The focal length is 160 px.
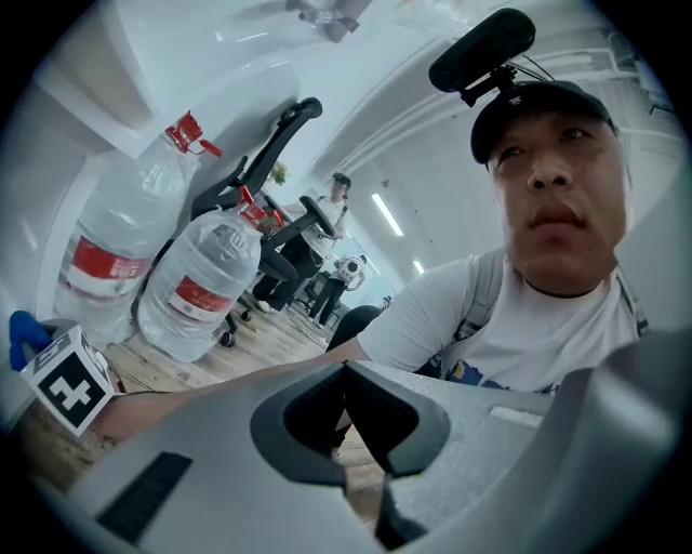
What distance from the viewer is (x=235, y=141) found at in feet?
1.870

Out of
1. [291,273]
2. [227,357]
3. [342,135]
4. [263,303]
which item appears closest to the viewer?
[227,357]

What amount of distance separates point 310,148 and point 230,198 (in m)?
2.013

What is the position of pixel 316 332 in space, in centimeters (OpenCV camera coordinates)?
(-40.8, 77.8, 217.7)

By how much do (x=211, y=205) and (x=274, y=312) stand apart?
1374 mm

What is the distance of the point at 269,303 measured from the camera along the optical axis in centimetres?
147.2

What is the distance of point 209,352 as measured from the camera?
0.483 metres

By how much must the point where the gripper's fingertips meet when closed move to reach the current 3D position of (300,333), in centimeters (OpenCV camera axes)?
(-49.0, 55.1, 153.1)

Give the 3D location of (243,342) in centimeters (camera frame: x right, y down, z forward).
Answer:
(-53.5, 34.6, 74.4)

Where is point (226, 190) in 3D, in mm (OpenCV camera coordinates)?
(-549, -396, 604)

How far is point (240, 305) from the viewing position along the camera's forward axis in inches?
43.29

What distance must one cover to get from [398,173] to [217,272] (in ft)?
11.741

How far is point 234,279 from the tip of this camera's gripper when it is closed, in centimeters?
44.4

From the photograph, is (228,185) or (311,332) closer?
(228,185)

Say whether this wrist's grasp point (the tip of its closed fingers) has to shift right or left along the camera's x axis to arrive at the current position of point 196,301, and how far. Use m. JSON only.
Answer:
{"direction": "left", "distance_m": 0.400}

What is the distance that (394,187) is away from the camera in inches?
128.13

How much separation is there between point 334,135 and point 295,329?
3068mm

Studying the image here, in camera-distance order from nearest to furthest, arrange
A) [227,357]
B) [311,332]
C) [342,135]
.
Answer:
[227,357], [311,332], [342,135]

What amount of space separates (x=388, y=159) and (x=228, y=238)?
344.1 cm

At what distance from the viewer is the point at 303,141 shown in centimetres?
140.8

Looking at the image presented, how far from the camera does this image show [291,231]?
26.52 inches

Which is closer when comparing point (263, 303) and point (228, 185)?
point (228, 185)

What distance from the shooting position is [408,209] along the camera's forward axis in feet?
11.571

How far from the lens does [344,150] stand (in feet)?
9.025

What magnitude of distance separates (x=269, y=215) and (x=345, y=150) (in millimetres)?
3195

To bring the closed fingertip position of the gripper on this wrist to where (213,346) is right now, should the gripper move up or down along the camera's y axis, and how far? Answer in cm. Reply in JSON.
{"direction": "down", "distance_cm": 23.3}

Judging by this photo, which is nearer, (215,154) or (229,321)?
(215,154)
